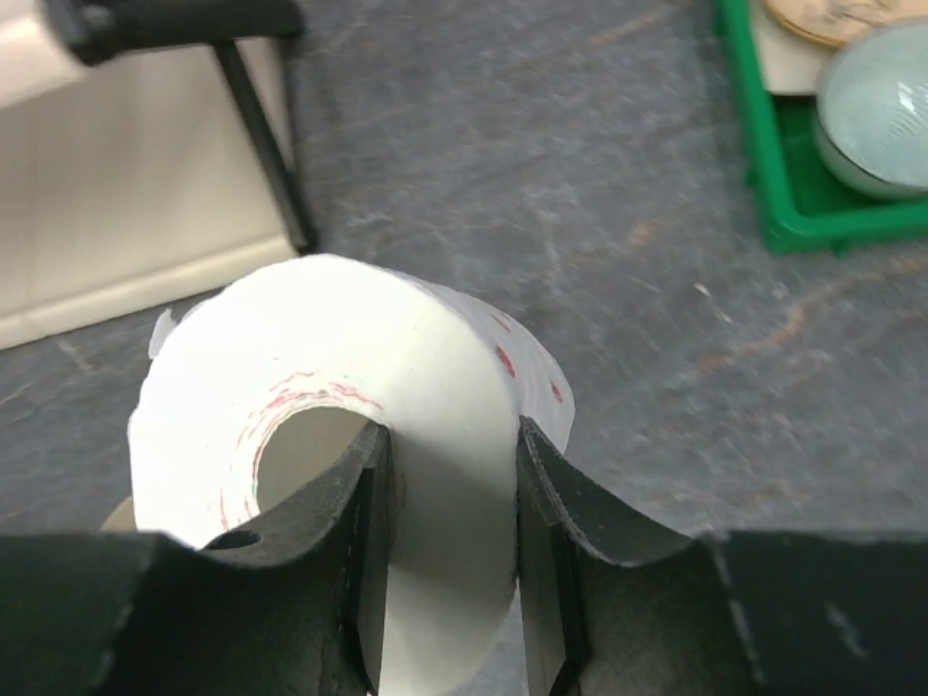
To grasp the roll seen at (316, 347), the jaws have to slide left.
